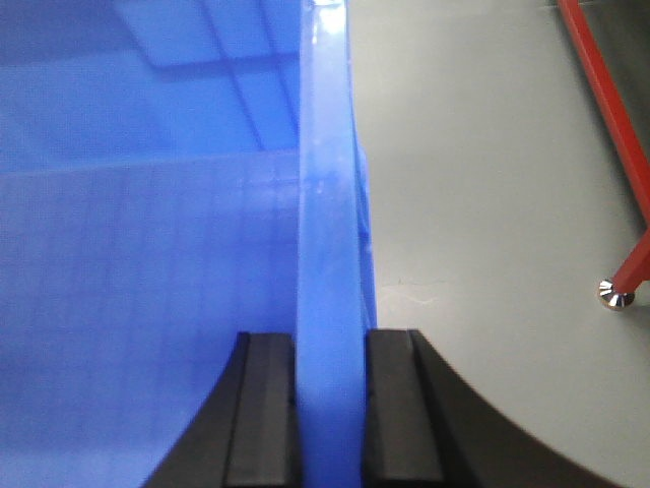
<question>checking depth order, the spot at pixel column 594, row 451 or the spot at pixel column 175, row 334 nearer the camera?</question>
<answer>Should be the spot at pixel column 175, row 334.</answer>
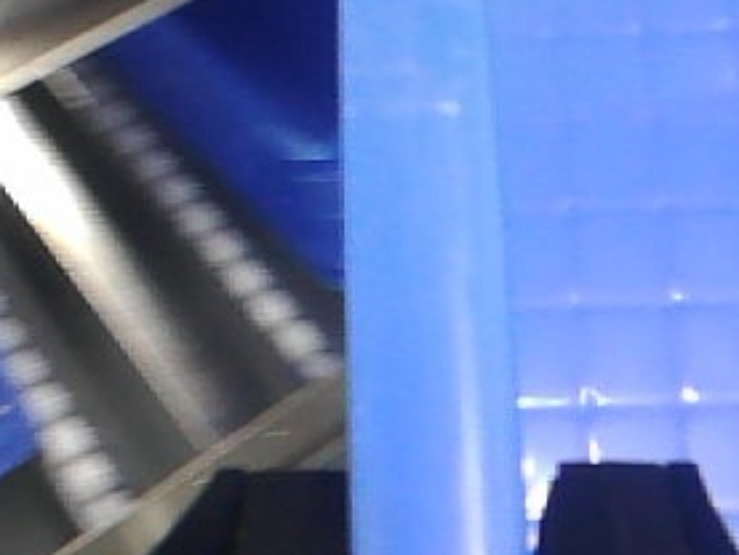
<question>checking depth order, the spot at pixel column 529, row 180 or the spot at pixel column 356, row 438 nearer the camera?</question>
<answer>Should be the spot at pixel column 356, row 438.</answer>
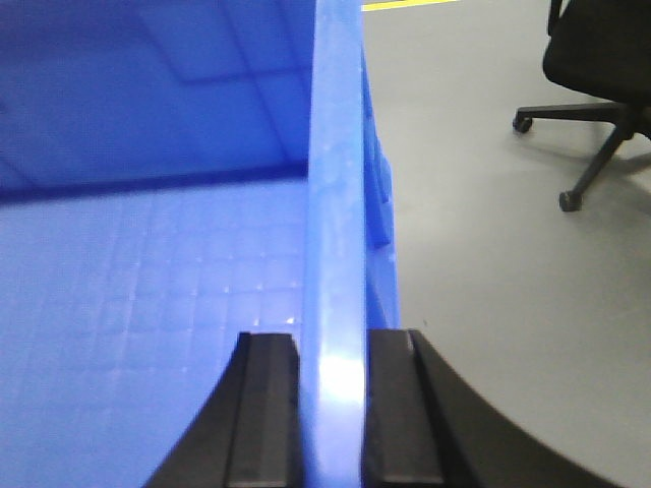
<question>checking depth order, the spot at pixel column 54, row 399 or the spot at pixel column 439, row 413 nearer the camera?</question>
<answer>Should be the spot at pixel column 439, row 413.</answer>
